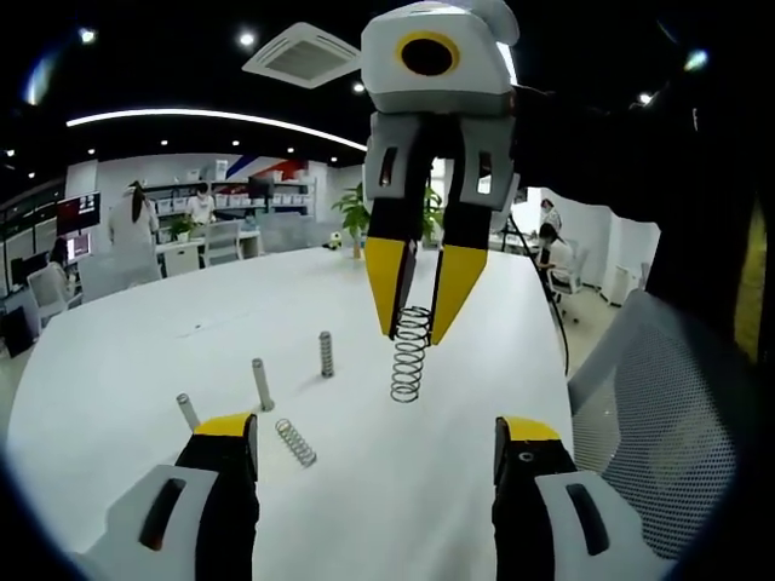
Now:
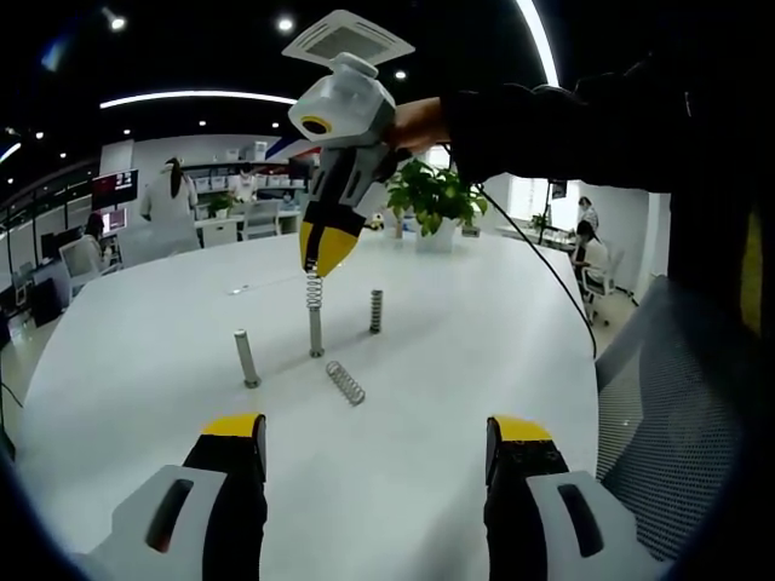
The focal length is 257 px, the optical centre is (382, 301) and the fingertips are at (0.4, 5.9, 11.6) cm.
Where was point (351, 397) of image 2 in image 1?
[303, 457]
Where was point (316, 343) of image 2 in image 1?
[265, 397]
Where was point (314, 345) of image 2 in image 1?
[263, 399]
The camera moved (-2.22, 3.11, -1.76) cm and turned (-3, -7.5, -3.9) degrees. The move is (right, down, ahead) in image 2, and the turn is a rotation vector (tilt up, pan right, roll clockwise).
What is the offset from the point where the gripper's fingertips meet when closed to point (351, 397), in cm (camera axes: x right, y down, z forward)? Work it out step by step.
Match in image 1: (303, 457)
Lens distortion: too large to triangulate
Depth ~ 21.5 cm
Right of the camera ~ -2.7 cm
Down from the camera ~ 8.4 cm
From the fingertips = (right, down, depth) - fingertips = (-2.7, 8.4, 21.5) - (0.4, 5.9, 11.6) = (-3.1, 2.5, 9.9) cm
Would closing now pinch that exact spot? no
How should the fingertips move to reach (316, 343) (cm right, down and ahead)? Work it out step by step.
Match in image 1: (265, 397)
Lens distortion: too large to triangulate
Depth ~ 26.6 cm
Right of the camera ~ -7.0 cm
Down from the camera ~ 4.4 cm
From the fingertips = (right, down, depth) - fingertips = (-7.0, 4.4, 26.6) - (0.4, 5.9, 11.6) = (-7.4, -1.5, 15.0) cm
Would closing now pinch that exact spot? no
